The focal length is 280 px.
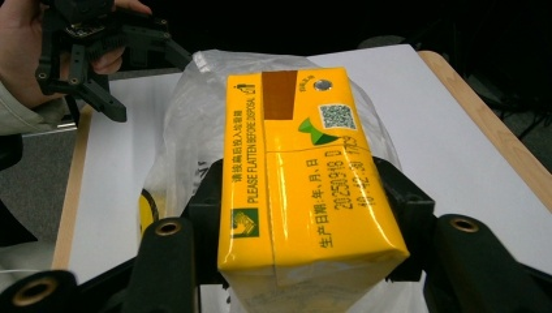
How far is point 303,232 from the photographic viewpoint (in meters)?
0.066

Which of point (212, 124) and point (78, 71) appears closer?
point (78, 71)

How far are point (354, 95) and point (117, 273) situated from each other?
0.798 ft

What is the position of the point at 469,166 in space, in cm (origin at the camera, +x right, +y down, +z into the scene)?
(23.9, 1.2, 34.7)

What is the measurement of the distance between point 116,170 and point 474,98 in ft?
1.713

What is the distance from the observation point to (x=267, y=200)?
0.233 ft

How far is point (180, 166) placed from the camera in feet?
0.923

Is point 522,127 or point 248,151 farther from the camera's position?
point 522,127

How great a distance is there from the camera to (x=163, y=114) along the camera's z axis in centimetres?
37.9

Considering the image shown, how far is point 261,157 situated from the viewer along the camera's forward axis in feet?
0.258

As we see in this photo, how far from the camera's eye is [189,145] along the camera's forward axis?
29.6 cm

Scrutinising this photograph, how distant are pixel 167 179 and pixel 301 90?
9.03 inches

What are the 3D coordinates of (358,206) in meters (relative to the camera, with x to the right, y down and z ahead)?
(0.020, 0.012, 0.069)

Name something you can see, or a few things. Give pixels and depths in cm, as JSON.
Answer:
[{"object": "small code square", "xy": [337, 116], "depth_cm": 8.6}]

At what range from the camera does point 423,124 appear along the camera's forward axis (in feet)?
1.255

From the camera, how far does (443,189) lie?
0.327 meters

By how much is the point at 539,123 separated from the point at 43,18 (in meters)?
1.782

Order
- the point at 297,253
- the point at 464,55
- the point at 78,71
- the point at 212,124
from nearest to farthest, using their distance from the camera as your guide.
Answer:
the point at 297,253
the point at 78,71
the point at 212,124
the point at 464,55
